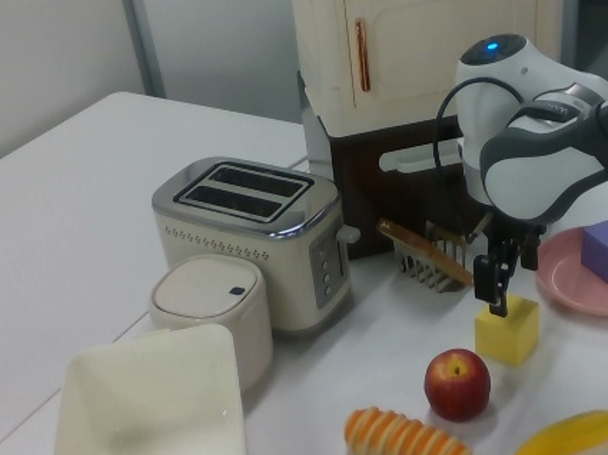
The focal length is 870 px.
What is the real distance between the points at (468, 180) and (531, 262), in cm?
19.7
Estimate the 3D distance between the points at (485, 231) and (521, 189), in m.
0.212
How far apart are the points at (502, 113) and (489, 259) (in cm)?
19.2
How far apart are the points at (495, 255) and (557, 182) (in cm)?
23.9
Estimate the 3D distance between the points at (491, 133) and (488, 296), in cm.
21.5
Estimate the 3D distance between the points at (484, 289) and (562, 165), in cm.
30.3
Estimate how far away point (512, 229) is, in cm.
99.1
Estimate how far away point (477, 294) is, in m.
1.025
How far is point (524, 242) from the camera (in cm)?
105.8
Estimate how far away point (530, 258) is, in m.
1.113
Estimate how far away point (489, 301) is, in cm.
102.0
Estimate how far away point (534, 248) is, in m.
1.101
